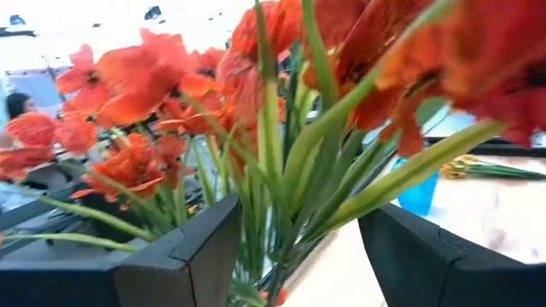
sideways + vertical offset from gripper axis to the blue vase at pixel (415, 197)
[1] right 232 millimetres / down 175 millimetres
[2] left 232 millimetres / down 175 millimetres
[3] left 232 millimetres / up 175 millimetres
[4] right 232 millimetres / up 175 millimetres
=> [1]
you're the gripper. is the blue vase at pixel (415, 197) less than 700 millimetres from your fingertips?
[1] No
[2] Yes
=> [2]
